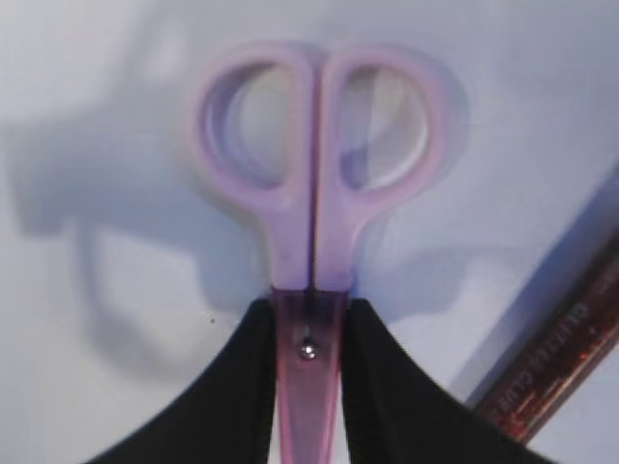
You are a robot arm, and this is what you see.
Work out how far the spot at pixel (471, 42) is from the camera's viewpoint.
97 millimetres.
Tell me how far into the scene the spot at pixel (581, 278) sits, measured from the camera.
115 millimetres.
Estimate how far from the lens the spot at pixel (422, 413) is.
72 millimetres.
